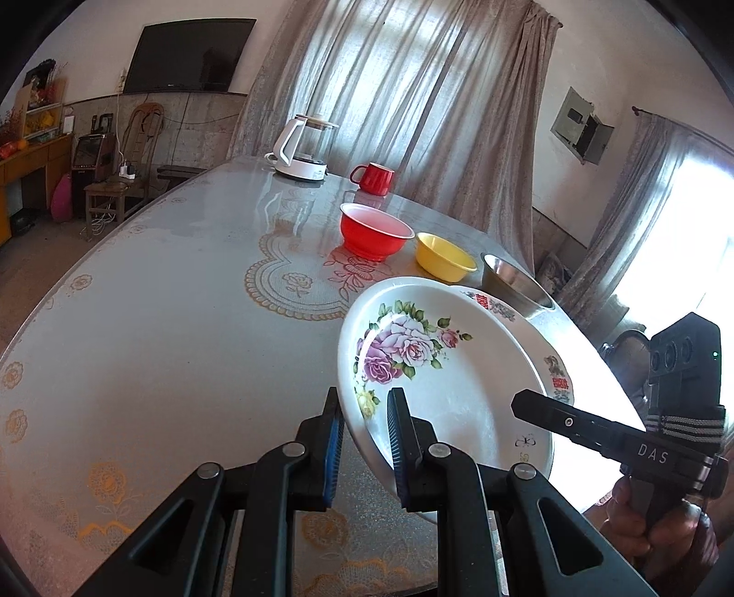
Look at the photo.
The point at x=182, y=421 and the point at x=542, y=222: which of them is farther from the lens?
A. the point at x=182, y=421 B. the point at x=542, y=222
B. the point at x=542, y=222
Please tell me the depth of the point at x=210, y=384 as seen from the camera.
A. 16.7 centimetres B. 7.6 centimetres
A. 16.7 centimetres
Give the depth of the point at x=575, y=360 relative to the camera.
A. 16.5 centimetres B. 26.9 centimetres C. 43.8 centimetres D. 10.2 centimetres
C. 43.8 centimetres
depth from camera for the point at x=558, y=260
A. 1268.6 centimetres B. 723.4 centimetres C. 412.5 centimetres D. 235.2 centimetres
D. 235.2 centimetres
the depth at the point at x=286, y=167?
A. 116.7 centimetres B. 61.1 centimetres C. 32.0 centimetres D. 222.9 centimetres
B. 61.1 centimetres
